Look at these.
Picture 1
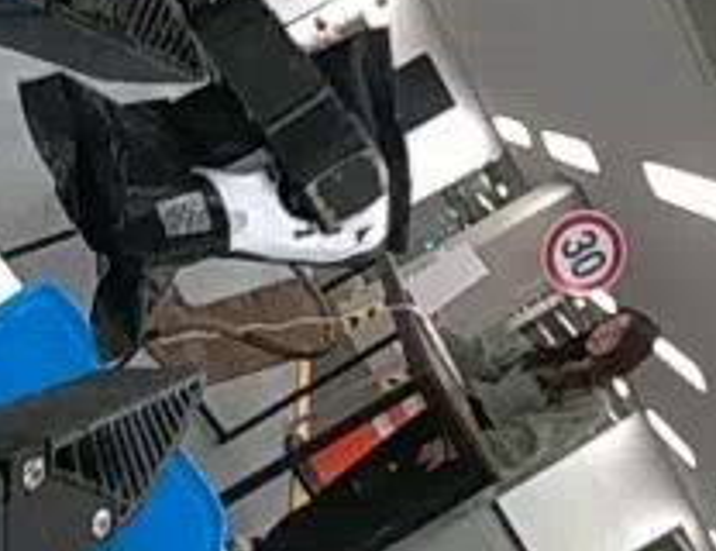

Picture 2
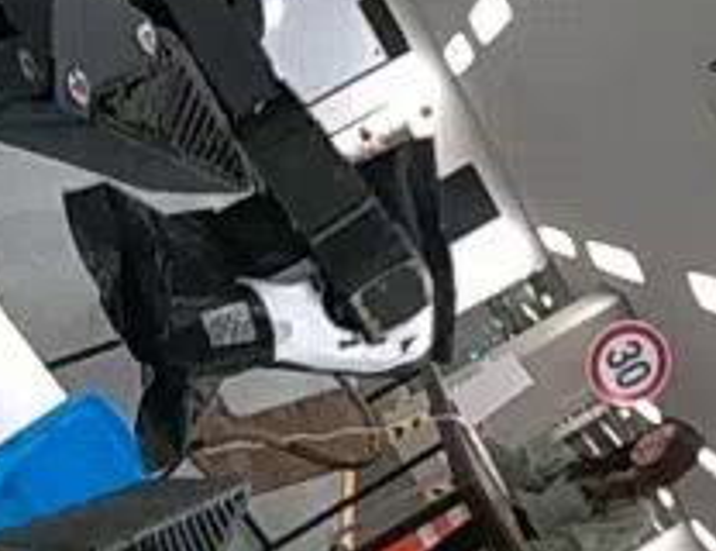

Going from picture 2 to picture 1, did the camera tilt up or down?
down

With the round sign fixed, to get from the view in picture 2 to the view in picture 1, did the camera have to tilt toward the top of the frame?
no

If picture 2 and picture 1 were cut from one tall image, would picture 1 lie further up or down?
down

